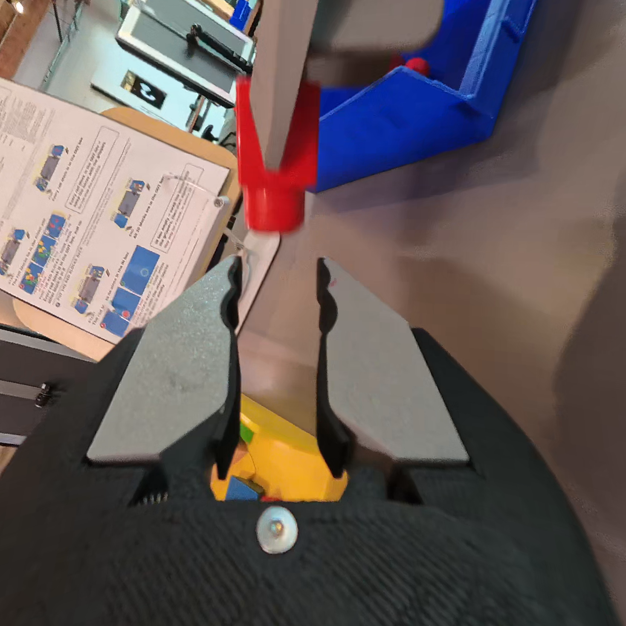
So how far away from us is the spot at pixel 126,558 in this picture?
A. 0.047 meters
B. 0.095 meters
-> A. 0.047 meters
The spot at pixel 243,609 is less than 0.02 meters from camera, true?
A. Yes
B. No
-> B. No
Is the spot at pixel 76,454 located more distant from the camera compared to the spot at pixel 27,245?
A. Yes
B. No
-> B. No
